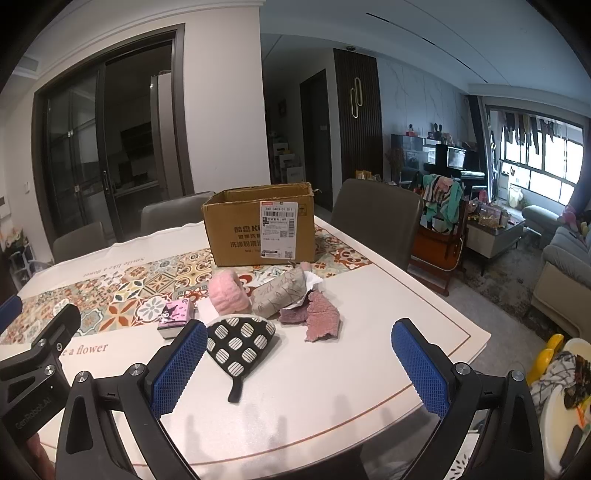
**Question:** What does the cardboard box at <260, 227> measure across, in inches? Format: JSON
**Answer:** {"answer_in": 8.9}

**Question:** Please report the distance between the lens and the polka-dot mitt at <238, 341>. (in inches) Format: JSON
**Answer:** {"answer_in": 10.5}

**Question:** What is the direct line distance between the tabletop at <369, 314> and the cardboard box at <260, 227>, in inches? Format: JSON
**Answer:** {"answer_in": 10.4}

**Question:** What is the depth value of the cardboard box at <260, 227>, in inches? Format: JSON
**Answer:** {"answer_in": 17.7}

